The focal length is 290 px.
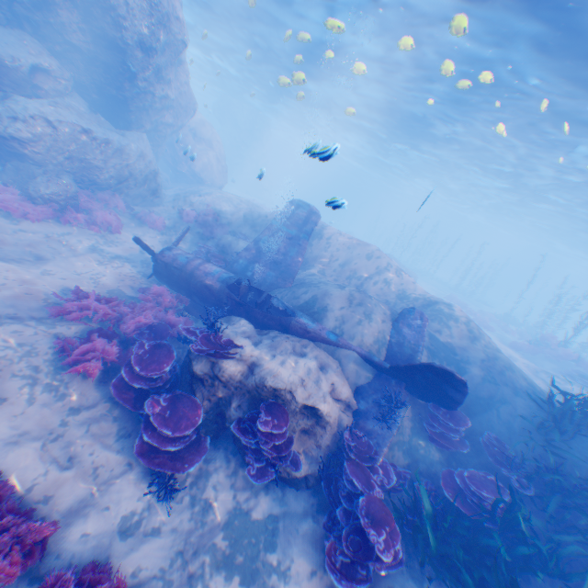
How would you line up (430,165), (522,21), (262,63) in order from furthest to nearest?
(430,165) → (262,63) → (522,21)

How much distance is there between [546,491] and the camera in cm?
717

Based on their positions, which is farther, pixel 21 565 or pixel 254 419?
pixel 254 419

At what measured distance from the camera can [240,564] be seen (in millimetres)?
5230

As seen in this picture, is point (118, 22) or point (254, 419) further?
point (118, 22)

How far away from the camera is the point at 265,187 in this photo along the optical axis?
48094mm

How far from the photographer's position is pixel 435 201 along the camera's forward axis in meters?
59.7

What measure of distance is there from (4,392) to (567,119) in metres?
24.1

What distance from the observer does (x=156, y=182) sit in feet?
56.4

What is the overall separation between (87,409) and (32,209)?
8.70m

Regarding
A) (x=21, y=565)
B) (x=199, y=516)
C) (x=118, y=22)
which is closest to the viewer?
(x=21, y=565)

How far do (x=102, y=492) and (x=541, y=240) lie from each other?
65.7m

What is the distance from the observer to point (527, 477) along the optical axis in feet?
23.6

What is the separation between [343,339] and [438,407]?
315cm

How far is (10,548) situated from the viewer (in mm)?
3779

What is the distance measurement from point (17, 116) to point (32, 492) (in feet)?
41.1

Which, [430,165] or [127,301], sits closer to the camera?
[127,301]

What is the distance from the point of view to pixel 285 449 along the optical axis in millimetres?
6070

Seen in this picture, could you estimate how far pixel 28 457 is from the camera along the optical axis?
5.04 meters

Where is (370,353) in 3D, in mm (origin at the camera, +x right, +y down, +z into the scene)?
(2238, 1729, 8578)

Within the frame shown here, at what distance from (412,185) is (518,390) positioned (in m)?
50.9

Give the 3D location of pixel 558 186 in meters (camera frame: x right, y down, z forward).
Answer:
(21.53, -8.80, 23.97)

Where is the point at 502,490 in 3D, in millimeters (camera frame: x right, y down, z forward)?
(4767, 4493, 6734)
